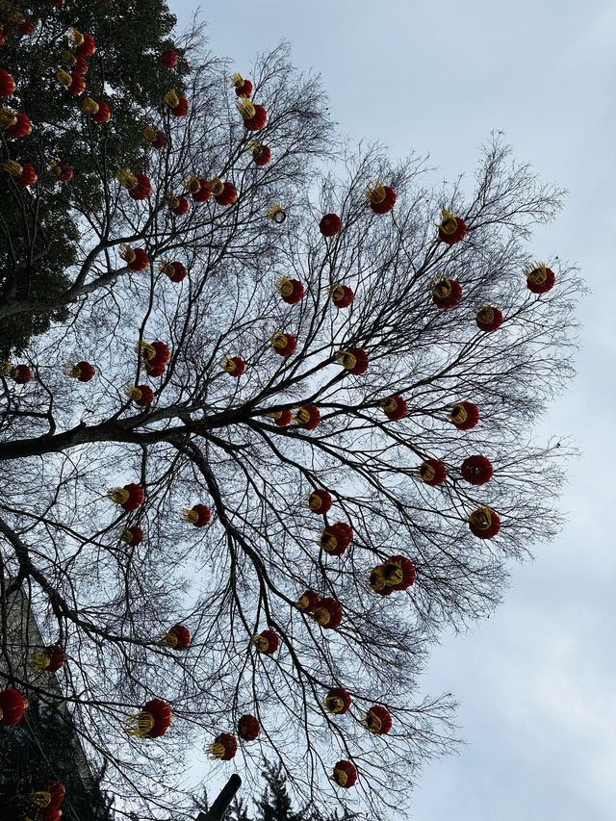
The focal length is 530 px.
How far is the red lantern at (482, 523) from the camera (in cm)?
502.7
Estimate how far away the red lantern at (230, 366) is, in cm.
577.7
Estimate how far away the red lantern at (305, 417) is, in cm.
531.2
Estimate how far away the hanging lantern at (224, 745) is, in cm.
540.2
